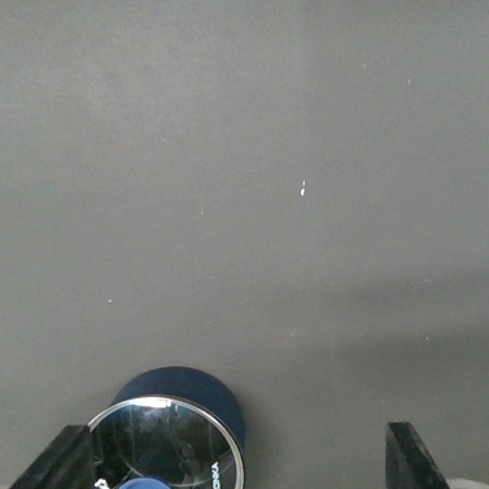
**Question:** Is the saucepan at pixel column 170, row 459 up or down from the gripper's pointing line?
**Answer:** down

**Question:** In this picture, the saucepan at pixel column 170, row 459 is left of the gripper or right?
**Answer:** left

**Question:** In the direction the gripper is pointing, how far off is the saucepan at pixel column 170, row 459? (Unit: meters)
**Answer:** 0.308

